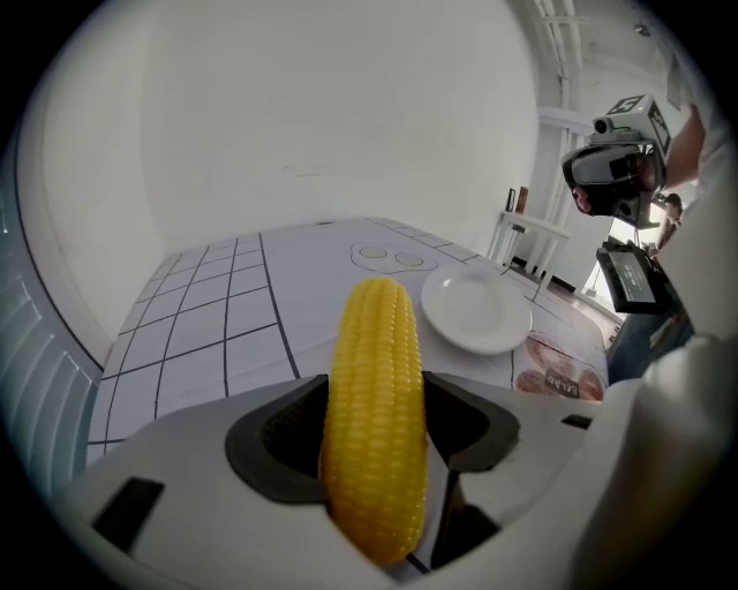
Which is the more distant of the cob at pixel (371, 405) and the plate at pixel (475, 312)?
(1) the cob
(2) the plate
2
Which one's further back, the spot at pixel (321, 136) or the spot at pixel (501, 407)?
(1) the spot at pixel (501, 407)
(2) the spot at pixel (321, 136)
2
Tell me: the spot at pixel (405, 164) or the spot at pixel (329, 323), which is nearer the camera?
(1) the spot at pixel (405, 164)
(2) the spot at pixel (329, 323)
2
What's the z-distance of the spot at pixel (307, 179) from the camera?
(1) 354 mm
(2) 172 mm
1
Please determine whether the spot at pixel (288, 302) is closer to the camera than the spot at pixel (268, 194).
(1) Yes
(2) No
1
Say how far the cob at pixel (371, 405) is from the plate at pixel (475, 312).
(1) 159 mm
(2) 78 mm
1
